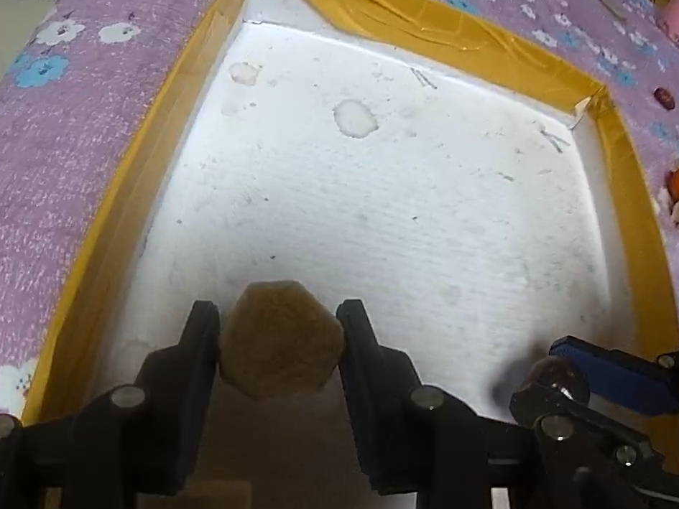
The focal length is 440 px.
Along the camera's axes, how far is it from the white tray at <425, 164> to the tan block at <282, 350> in each of left/right, up/down and forward/back? Report lengths in cm. Count right and down and forward as positive. Answer in JSON. -> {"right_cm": -6.7, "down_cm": 4.9, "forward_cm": -9.9}
With an aperture of 5 cm, is the gripper too narrow for the tan block at <282, 350>? Answer in JSON. -> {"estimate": false}
